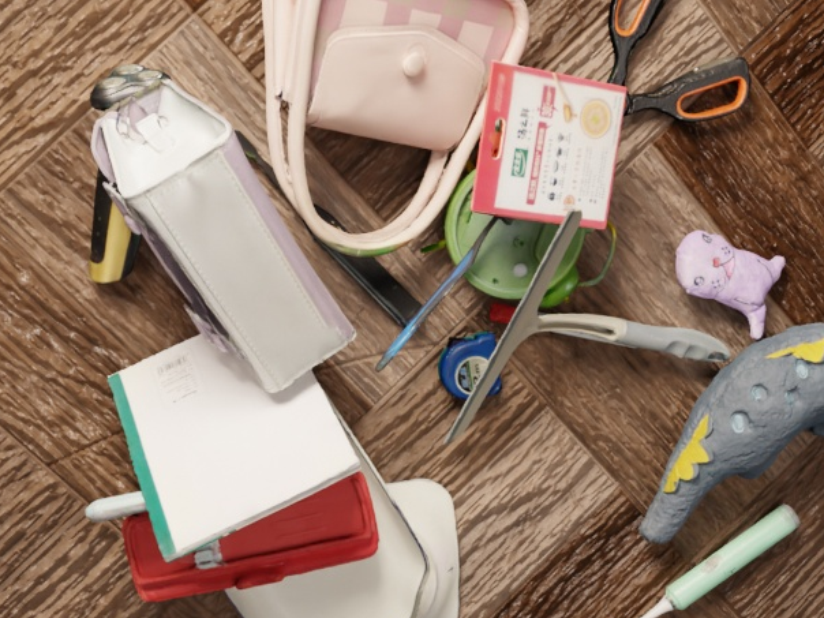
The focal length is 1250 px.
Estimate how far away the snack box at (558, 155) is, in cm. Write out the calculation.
Opposite edges: (559, 73), (536, 221)
Physical size parallel to the image plane ≈ 11.6 cm
Size in the image = √((559 − 536)² + (221 − 73)²) = 150 px
Depth = focal length × physical size ÷ size in the image = 1250 × 11.6 ÷ 150 = 96.7 cm
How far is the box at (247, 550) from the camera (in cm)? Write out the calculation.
Opposite edges: (128, 561), (375, 517)
Physical size parallel to the image plane ≈ 19.2 cm
Size in the image = √((375 − 128)² + (561 − 517)²) = 251 px
Depth = focal length × physical size ÷ size in the image = 1250 × 19.2 ÷ 251 = 95.6 cm
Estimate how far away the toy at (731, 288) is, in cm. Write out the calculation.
Opposite edges: (677, 245), (778, 279)
Physical size parallel to the image plane ≈ 9.5 cm
Size in the image = √((778 − 677)² + (279 − 245)²) = 107 px
Depth = focal length × physical size ÷ size in the image = 1250 × 9.5 ÷ 107 = 111.0 cm
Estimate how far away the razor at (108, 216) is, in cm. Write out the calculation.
Opposite edges: (133, 63), (97, 284)
Physical size parallel to the image plane ≈ 17.0 cm
Size in the image = √((133 − 97)² + (284 − 63)²) = 224 px
Depth = focal length × physical size ÷ size in the image = 1250 × 17.0 ÷ 224 = 94.9 cm
